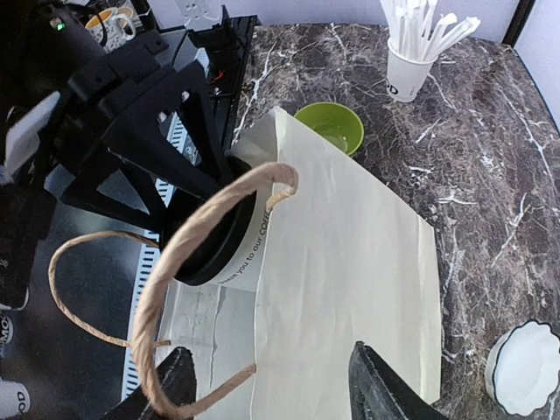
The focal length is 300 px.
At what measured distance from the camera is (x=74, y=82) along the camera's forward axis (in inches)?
3.68

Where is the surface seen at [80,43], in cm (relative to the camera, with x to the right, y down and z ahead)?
(-9.8, -8.6, 11.5)

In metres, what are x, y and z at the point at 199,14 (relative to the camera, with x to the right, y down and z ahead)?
(-0.118, -0.323, 0.411)

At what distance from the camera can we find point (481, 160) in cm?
43.6

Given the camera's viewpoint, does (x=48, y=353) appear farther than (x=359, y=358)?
Yes

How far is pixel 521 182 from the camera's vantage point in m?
0.409

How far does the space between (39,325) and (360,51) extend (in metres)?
0.854

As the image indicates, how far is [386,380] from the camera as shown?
0.226 ft

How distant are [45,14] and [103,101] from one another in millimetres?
75

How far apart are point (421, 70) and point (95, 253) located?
0.633 m

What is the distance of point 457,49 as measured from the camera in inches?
21.71

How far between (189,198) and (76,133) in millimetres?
87

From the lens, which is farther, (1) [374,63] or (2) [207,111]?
(1) [374,63]

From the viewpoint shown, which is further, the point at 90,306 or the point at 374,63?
the point at 374,63

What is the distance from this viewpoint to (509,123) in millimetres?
457

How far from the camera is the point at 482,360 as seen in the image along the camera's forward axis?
318 mm

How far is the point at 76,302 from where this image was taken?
1.395ft
